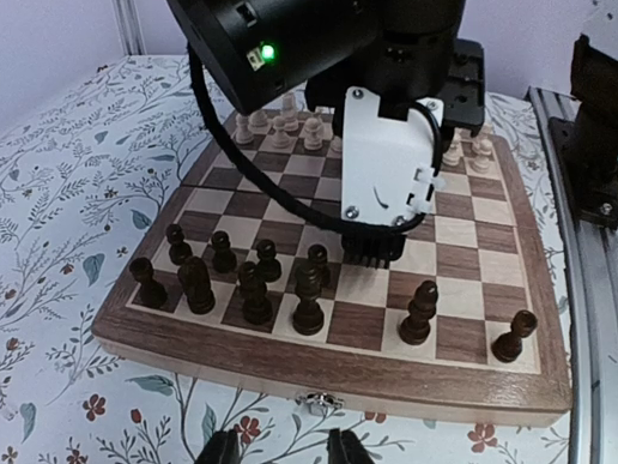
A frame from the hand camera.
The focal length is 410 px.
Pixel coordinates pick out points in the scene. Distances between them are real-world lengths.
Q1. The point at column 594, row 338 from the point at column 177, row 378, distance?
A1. 28.4 cm.

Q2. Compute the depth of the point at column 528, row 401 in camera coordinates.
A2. 18.5 cm.

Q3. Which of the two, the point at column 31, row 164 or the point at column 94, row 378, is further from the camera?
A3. The point at column 31, row 164.

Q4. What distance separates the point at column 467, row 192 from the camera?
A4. 31.0 cm.

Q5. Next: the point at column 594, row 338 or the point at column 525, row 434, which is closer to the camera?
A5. The point at column 525, row 434.

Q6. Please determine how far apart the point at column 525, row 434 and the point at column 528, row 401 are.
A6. 2.8 cm.

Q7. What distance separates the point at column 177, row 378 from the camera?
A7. 22.6 cm.

